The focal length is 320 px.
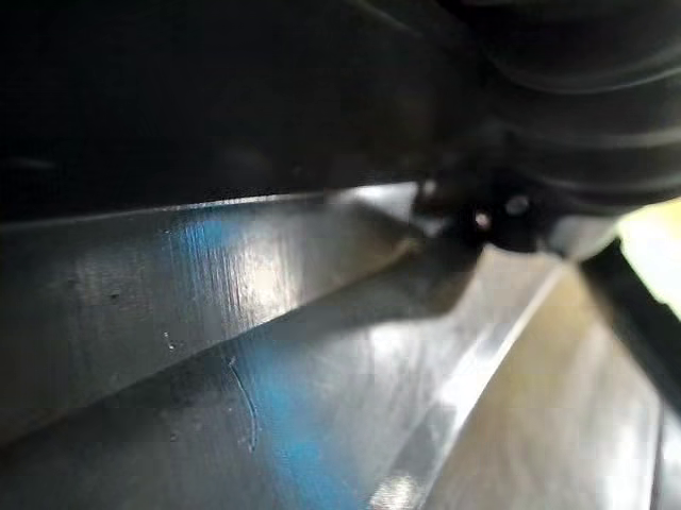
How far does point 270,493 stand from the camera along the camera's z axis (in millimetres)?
70

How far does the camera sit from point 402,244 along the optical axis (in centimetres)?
10.7

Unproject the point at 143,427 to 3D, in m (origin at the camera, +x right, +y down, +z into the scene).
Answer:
(-0.039, 0.031, 0.061)

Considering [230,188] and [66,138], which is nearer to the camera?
[66,138]

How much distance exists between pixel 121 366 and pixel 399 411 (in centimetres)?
6.1

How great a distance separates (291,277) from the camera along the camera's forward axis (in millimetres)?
73

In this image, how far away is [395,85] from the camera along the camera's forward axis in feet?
0.213

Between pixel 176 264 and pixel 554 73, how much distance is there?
7.7cm

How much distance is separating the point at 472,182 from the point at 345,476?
10.2 cm

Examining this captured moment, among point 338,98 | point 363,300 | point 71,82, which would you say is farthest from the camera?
point 363,300

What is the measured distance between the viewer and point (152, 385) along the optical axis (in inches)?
2.43

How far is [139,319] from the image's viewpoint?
0.061m

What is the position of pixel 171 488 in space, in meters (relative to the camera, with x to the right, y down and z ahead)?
(-0.035, 0.044, 0.063)

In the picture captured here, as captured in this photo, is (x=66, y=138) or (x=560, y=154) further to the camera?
(x=560, y=154)

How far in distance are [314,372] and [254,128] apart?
0.167 feet

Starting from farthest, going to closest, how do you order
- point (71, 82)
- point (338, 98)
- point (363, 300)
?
point (363, 300), point (338, 98), point (71, 82)

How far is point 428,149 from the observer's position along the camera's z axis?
0.102m

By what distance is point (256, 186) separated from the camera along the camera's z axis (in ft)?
0.228

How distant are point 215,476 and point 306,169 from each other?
67mm

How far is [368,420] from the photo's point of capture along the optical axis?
74mm

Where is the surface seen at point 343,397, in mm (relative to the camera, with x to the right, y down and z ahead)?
(-2, 30, 72)
